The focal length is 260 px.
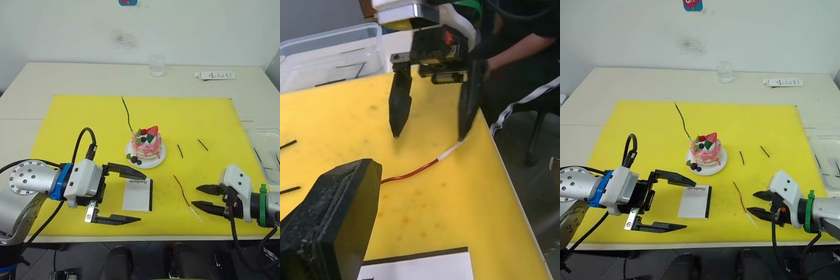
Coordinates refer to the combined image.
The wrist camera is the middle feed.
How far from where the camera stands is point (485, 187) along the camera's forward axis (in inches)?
9.17

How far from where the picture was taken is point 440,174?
254 mm

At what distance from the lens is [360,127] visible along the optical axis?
337 mm

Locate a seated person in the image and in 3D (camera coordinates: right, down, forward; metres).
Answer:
[542, 45], at (0.427, -0.329, 0.889)

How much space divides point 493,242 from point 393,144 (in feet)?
0.503

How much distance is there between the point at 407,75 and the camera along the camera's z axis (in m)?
0.281

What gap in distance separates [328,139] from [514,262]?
25.0cm

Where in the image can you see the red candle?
(415, 170)

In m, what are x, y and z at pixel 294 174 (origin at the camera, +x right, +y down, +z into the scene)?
(-0.138, 0.038, 0.296)

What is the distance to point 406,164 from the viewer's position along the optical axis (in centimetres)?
27.1

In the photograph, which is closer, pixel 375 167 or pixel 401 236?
pixel 375 167

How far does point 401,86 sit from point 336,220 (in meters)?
0.227

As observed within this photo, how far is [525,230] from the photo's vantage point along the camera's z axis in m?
0.196

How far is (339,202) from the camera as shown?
0.219 ft

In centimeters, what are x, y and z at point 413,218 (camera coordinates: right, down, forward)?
(-0.6, 6.7, 22.4)

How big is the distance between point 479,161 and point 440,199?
57 mm

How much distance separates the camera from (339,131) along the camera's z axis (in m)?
0.339

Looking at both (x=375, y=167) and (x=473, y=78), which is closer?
(x=375, y=167)

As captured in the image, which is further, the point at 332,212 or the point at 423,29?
the point at 423,29
